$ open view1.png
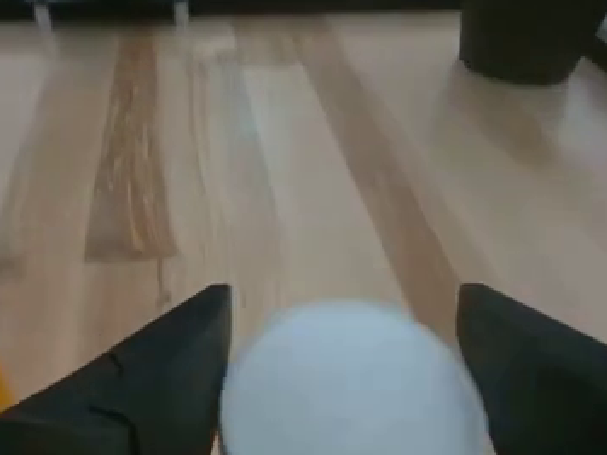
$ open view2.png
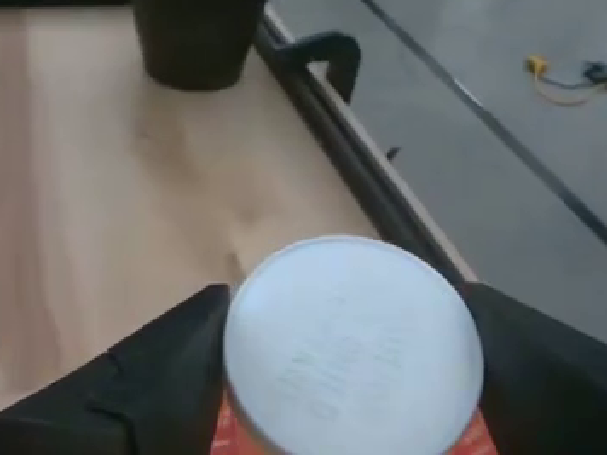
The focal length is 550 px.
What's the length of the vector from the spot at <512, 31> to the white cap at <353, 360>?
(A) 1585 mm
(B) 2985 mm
B
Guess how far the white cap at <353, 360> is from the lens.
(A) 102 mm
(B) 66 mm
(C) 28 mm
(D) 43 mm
A
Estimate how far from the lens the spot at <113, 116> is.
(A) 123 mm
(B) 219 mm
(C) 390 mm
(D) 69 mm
C
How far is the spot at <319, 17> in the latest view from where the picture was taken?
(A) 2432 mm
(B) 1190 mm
A
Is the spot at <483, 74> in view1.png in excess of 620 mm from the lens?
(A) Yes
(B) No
B
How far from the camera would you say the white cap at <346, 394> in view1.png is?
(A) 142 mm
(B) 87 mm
B
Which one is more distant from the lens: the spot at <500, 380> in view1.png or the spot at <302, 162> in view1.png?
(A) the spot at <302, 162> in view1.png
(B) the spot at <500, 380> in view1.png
A
